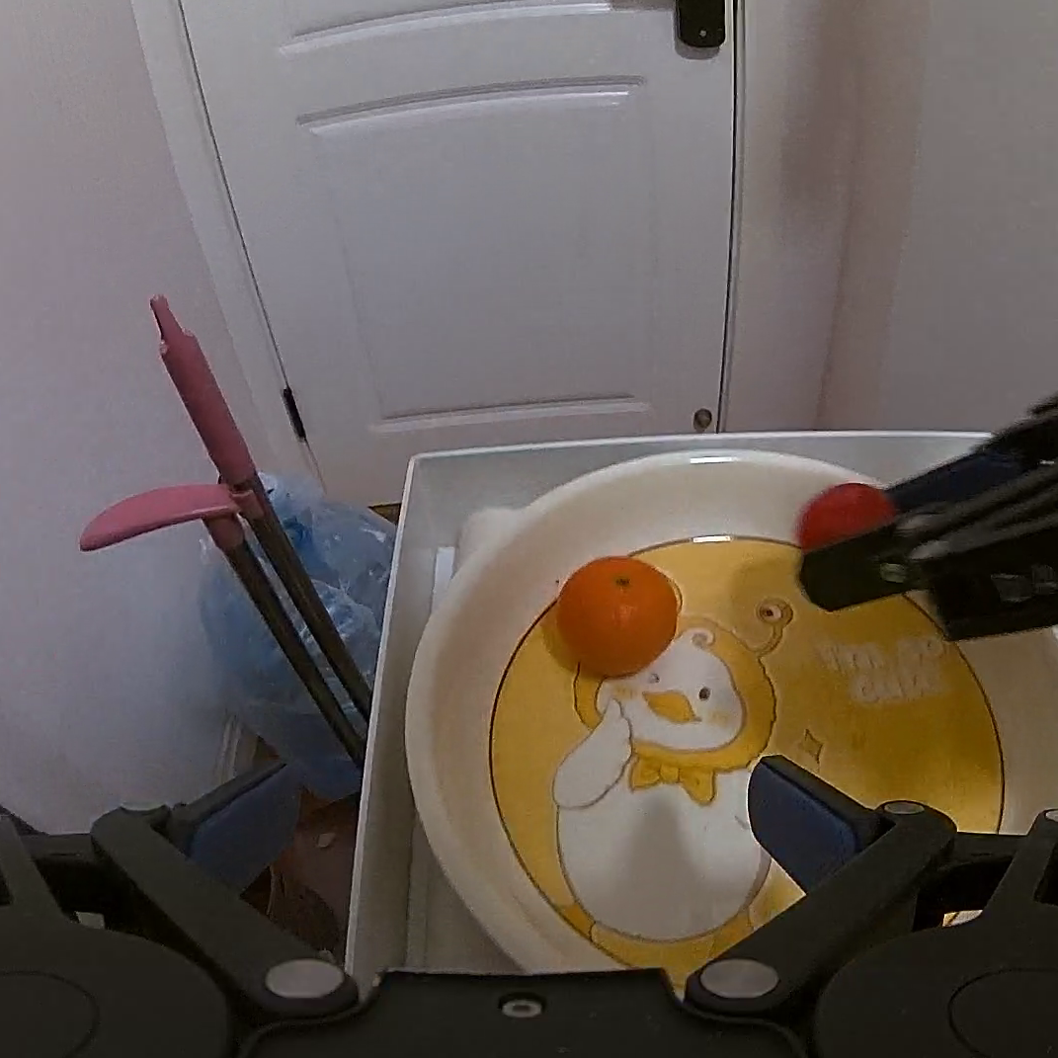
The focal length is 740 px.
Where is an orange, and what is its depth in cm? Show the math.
Position in the image: (617, 608)
Endpoints: (568, 646), (669, 579)
Size in the image = sqrt((669 - 568)**2 + (646 - 579)**2) = 121 px
True size ~ 3.7 cm
Depth = focal length * true size / size in the image = 740 * 3.7 / 121 = 22.6 cm
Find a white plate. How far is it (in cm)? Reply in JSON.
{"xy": [656, 501], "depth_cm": 25.2}
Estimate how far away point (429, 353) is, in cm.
115.7
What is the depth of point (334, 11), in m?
0.72
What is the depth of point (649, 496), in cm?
25.1
